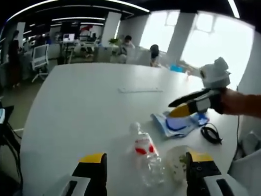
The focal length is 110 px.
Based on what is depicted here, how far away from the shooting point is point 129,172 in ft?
0.671

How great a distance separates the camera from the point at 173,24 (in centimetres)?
265.0

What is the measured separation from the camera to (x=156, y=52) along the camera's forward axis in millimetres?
1883

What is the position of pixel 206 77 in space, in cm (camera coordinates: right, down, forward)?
(18.3, -5.6, 20.9)

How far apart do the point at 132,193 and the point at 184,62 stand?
311.7cm

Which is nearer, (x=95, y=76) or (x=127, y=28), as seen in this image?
(x=95, y=76)

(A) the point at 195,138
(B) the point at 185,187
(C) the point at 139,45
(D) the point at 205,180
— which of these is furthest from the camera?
(C) the point at 139,45

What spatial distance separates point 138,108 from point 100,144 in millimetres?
230

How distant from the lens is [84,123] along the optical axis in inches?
12.25

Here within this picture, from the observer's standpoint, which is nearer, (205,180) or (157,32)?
(205,180)

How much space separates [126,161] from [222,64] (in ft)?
1.098

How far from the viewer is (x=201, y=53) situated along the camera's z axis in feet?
6.907

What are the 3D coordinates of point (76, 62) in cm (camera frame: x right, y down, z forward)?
(-203.2, -135.4, 348.9)

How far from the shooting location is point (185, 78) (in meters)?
1.230

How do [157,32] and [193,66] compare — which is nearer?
[193,66]

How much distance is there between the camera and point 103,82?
1.961 feet

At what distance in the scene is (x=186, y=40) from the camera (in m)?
2.403

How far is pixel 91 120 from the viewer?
1.085 ft

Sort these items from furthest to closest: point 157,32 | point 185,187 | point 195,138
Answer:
point 157,32 > point 195,138 > point 185,187

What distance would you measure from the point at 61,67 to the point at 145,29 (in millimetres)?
4280

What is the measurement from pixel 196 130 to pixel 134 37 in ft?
16.837

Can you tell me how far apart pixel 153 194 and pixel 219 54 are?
2813mm

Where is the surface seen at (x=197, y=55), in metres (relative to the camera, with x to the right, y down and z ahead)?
(1.704, -1.189, 2.233)
